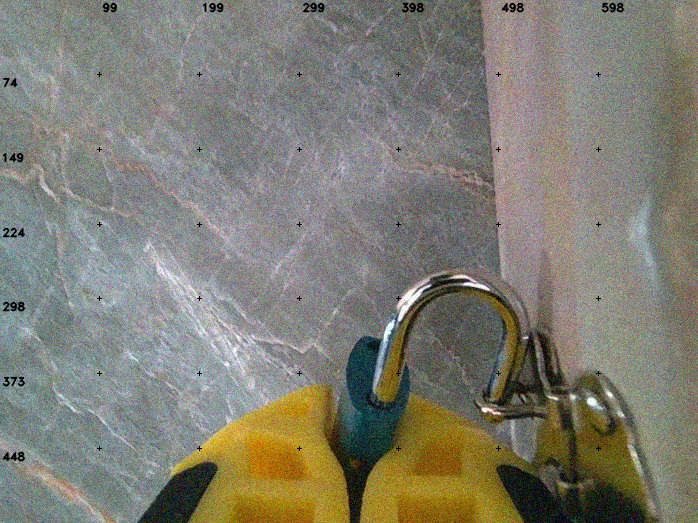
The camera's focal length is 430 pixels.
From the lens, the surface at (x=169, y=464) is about 140 millimetres away.
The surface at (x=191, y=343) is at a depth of 134 millimetres.
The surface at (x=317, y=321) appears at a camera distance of 127 millimetres.
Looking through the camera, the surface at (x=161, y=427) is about 139 millimetres away.
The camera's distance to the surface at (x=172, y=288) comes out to 134 millimetres.
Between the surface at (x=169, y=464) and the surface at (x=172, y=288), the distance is 59 millimetres.
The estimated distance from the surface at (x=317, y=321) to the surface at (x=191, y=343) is 42 millimetres.
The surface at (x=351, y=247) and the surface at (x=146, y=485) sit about 107 millimetres from each other.
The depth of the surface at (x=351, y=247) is 124 millimetres.
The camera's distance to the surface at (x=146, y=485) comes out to 142 millimetres.
